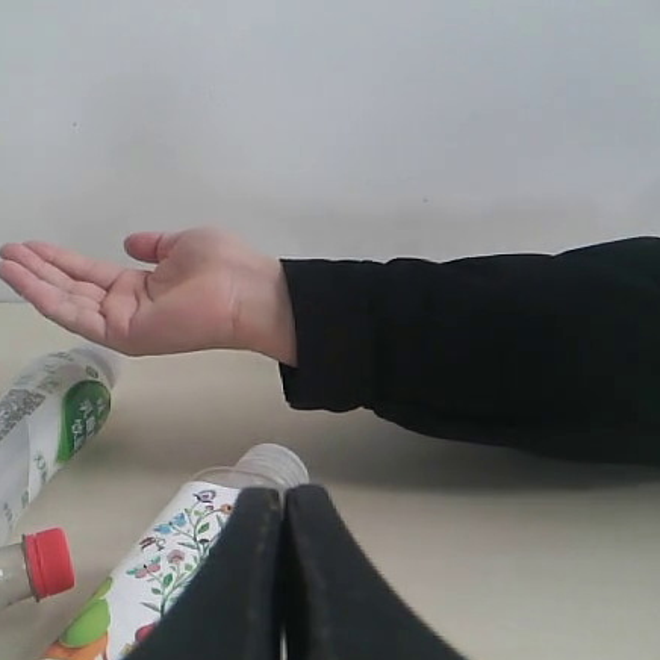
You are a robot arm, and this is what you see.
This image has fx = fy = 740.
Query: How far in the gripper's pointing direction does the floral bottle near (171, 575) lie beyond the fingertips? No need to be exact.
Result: 16 cm.
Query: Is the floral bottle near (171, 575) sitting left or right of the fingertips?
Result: Left.
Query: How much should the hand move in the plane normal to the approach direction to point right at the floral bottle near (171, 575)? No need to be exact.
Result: Left: 4 cm; down: 13 cm.
